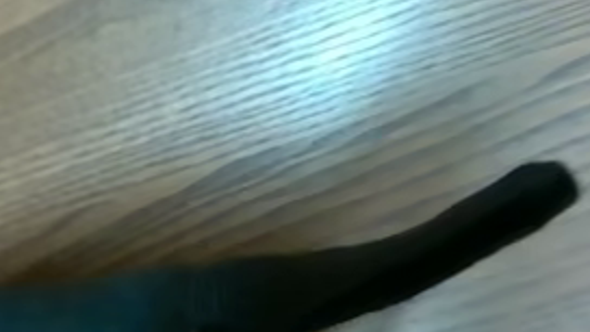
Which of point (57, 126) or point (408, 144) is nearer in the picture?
point (408, 144)

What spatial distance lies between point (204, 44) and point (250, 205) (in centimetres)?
7.9

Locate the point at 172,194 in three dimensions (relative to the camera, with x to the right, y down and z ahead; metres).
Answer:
(-0.059, 0.013, 0.337)

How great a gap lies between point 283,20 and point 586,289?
0.177 meters

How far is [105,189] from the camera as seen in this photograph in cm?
34.2

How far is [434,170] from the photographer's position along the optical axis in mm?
321

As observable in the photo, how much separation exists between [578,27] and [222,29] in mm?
156

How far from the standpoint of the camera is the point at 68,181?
0.344m

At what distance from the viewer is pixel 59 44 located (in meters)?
0.338

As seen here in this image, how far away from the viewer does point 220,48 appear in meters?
0.327

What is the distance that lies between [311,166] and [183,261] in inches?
3.05

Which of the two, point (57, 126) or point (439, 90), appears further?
point (57, 126)

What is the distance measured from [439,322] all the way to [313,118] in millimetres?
107

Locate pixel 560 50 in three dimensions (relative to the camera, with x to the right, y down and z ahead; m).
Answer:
(0.113, -0.050, 0.309)

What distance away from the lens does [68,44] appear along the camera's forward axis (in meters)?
0.337

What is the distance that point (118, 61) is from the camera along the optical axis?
1.097 ft

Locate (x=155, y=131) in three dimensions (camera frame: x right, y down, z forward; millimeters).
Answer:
(-68, -17, 336)

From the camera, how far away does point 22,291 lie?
0.348 metres

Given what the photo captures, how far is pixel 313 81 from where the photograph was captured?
1.061 feet

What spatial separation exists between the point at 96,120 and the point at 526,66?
0.200m
